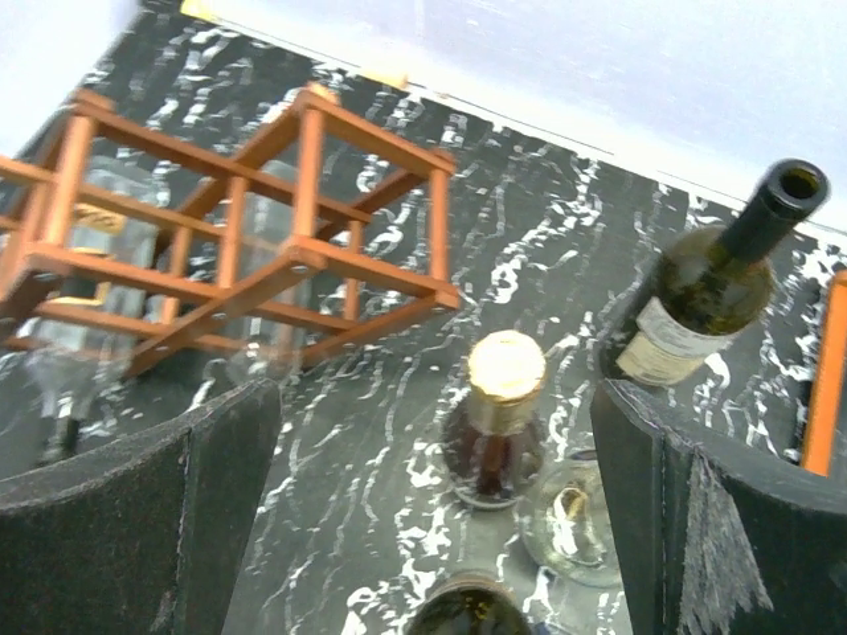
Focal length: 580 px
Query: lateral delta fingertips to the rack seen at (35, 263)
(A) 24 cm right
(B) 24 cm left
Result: (B) 24 cm left
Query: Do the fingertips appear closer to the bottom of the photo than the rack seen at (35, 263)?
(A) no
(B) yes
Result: (B) yes
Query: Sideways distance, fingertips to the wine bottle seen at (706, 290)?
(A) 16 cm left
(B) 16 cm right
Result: (B) 16 cm right
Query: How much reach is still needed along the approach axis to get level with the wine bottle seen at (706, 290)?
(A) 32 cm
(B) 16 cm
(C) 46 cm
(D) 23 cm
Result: (B) 16 cm
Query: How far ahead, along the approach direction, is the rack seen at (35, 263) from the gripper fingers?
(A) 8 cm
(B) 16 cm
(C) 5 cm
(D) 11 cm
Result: (B) 16 cm
